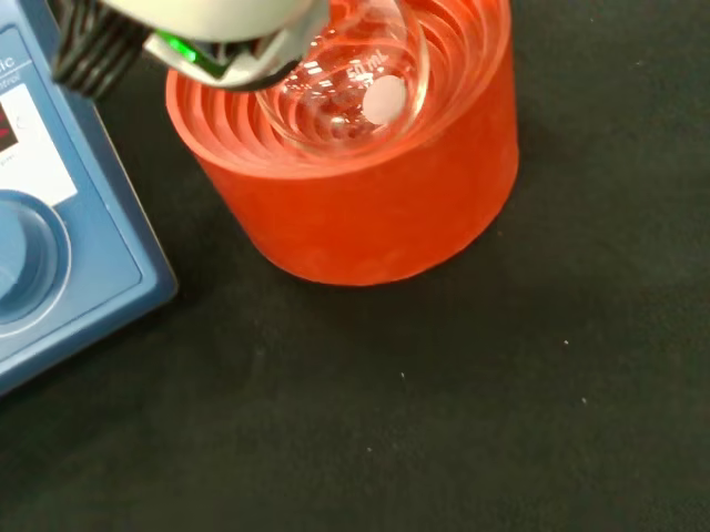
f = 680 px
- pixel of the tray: no tray in this image
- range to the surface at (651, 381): 17.0 cm
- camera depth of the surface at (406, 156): 15.9 cm
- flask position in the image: (356, 83)
